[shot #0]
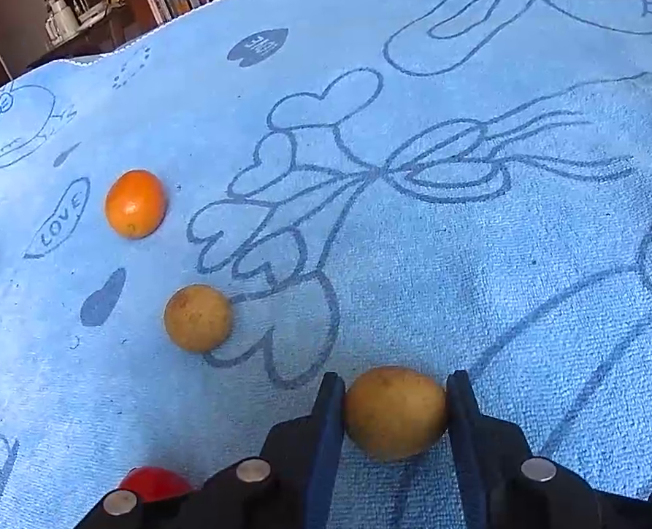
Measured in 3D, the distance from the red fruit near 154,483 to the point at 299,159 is 0.17 metres.
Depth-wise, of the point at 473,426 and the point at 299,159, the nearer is the point at 473,426.
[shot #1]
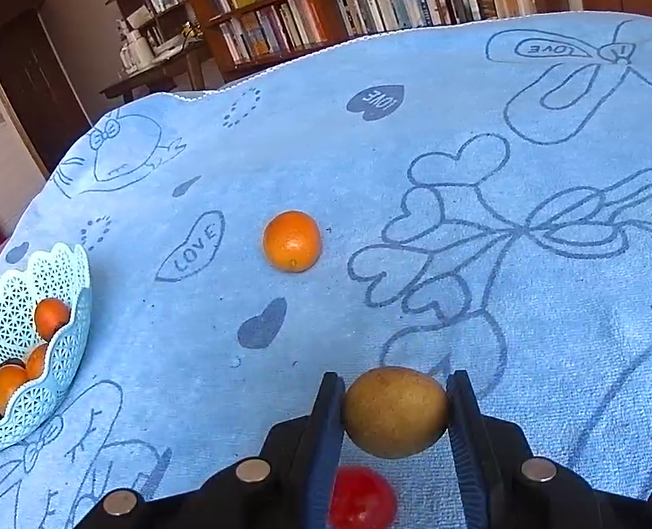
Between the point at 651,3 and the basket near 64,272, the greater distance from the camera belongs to the point at 651,3.
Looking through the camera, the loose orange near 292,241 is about 0.27 metres away.
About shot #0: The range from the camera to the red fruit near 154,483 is 0.12 metres.
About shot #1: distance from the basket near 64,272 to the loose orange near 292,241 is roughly 0.24 metres
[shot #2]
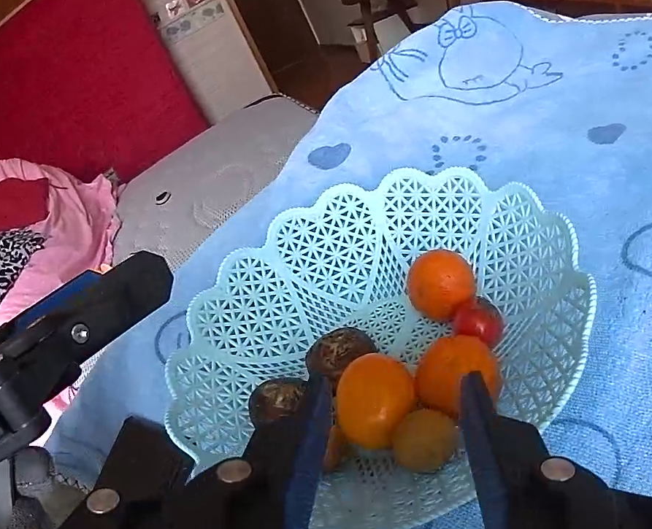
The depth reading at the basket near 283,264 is 0.29 metres.
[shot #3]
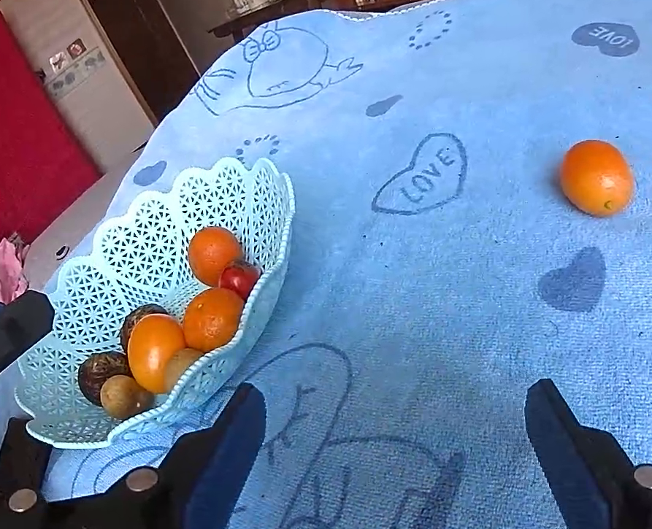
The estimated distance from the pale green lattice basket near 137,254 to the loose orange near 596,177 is 0.31 metres.
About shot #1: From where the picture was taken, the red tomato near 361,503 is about 0.14 metres away.
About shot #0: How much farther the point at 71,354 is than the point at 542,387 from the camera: 0.08 metres.
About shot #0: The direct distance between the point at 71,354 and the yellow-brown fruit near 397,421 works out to 0.18 metres.
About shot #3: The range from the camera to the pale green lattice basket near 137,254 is 0.33 metres.
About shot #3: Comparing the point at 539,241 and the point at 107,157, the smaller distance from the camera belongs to the point at 539,241.
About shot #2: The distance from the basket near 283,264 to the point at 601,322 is 0.19 metres.
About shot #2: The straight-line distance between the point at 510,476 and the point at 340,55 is 4.85 metres.
